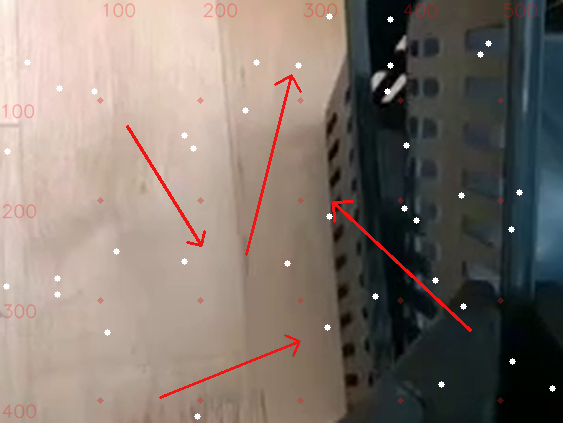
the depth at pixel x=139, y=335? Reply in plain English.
That's 179 millimeters.

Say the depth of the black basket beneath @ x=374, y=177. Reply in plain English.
It's about 160 millimeters away.

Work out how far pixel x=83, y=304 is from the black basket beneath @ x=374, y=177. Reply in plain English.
roughly 69 millimeters

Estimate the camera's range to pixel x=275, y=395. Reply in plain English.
Depth: 185 millimeters.

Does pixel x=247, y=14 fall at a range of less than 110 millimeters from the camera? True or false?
False

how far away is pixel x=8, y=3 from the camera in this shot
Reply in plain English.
184 millimeters, roughly.

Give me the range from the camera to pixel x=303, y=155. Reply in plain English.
The camera is 198 millimeters from pixel x=303, y=155.

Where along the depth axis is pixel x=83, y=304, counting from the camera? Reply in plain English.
Estimated at 177 millimeters.

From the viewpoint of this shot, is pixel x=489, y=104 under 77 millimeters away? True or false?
False

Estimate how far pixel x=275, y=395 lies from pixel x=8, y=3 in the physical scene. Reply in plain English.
Looks like 108 millimeters.

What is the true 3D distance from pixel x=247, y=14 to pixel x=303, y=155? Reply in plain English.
Looks like 40 millimeters.

